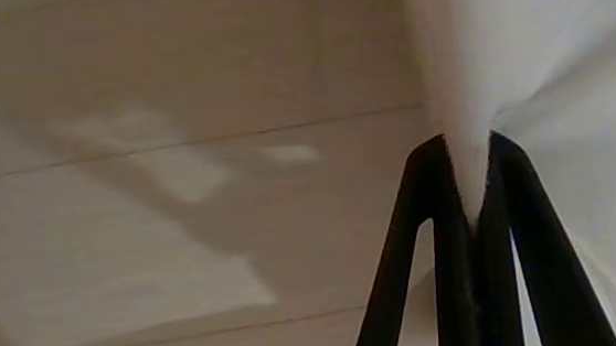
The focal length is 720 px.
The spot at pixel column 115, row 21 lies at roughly 693mm from the camera.
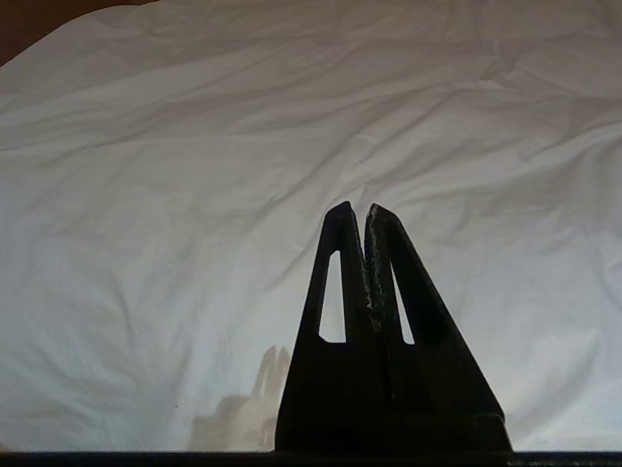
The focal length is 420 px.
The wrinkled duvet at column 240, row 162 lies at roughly 473mm from the camera.
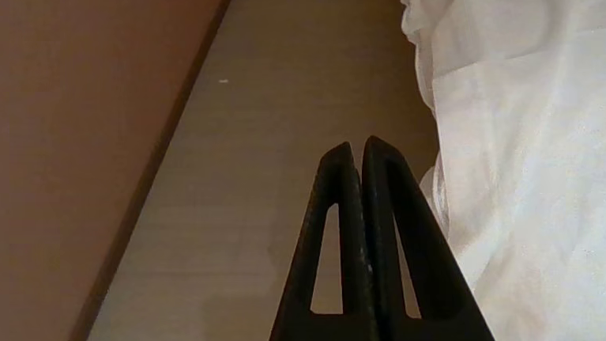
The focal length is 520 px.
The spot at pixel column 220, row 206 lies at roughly 1175mm from the camera.
